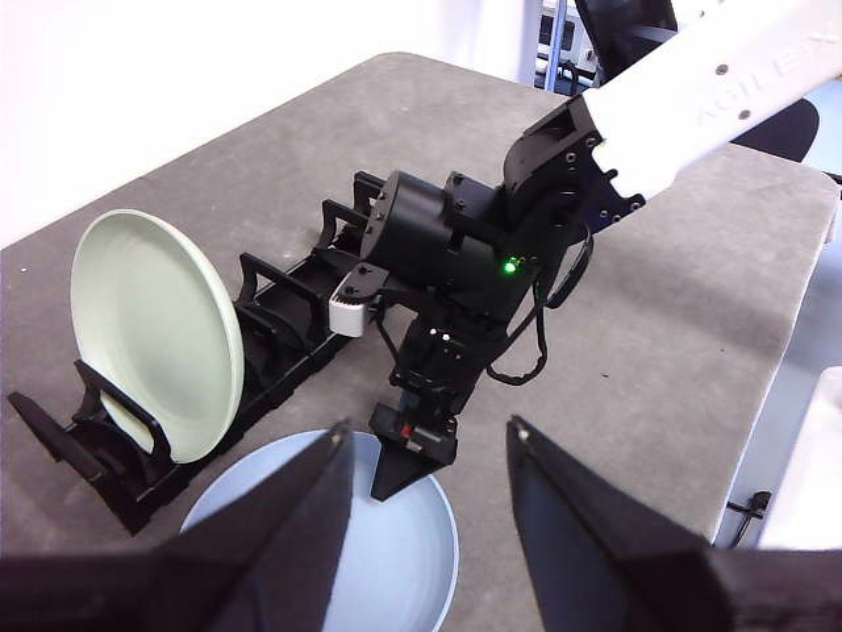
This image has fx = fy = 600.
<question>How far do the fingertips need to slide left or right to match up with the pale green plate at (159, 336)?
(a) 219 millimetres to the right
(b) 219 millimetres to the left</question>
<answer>(b) 219 millimetres to the left</answer>
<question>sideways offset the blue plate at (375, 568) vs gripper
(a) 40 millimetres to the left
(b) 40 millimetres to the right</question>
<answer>(a) 40 millimetres to the left</answer>
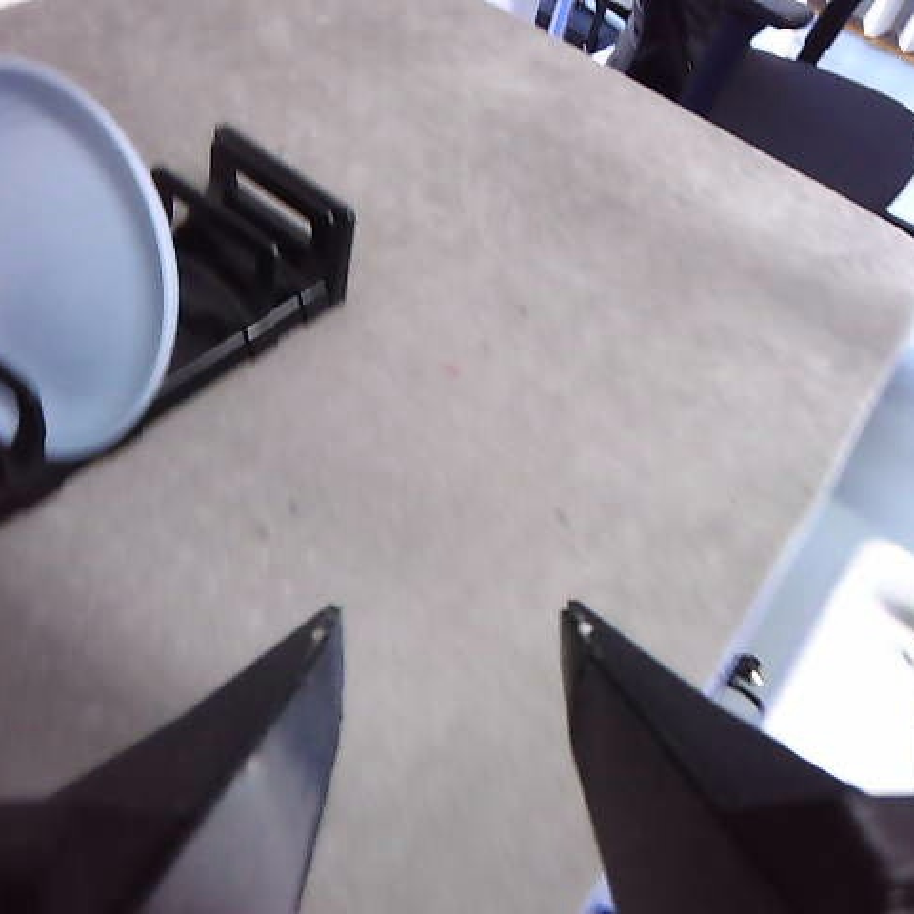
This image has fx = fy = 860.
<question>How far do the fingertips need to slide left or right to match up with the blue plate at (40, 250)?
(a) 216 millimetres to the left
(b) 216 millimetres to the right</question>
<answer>(a) 216 millimetres to the left</answer>
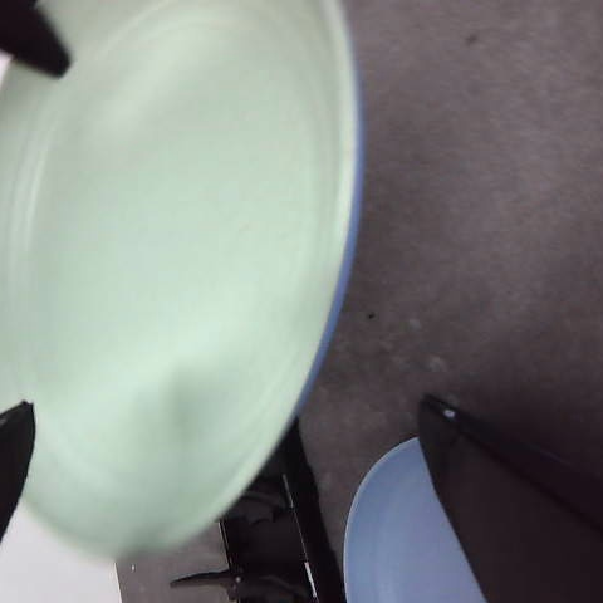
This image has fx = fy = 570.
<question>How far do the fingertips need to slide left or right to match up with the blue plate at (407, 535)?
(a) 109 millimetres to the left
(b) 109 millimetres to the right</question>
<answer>(b) 109 millimetres to the right</answer>
